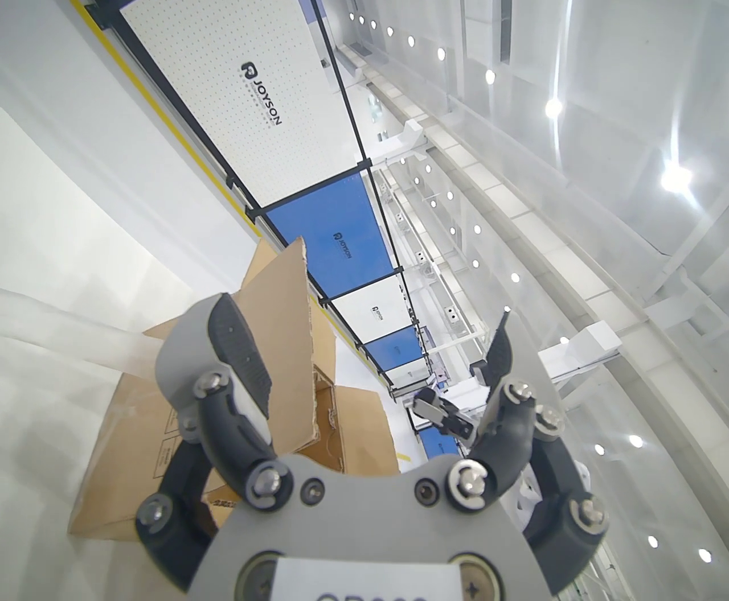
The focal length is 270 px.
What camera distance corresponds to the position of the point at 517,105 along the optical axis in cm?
678.4

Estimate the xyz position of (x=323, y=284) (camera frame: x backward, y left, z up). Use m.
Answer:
(-3.305, 0.575, 0.193)

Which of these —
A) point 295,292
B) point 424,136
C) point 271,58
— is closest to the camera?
point 295,292

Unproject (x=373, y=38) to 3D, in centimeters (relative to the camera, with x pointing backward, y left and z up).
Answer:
(-989.0, -6.3, 1004.1)

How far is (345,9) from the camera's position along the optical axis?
9039 millimetres

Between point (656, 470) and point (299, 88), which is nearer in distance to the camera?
point (299, 88)

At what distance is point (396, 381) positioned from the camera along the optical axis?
5.862m

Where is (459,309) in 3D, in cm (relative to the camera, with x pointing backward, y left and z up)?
(-888.2, -288.7, -30.2)

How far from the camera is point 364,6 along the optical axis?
905.3cm

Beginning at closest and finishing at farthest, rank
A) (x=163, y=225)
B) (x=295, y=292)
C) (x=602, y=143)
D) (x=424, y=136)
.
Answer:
(x=295, y=292)
(x=163, y=225)
(x=602, y=143)
(x=424, y=136)

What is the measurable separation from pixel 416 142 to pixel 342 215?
8.127m

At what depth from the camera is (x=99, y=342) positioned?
19.9 cm

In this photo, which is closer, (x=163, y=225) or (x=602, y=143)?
(x=163, y=225)

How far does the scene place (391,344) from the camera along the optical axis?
4650 millimetres

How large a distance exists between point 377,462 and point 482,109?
395.45 inches

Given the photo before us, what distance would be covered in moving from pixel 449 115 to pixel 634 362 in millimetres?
8835

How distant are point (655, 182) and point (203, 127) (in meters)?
7.305

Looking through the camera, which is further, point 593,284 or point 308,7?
point 593,284

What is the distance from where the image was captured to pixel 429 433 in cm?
663.7

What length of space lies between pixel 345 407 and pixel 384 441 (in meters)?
0.122

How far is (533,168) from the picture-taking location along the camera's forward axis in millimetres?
7129

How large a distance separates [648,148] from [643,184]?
2.291 ft

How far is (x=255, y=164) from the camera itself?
2109 mm
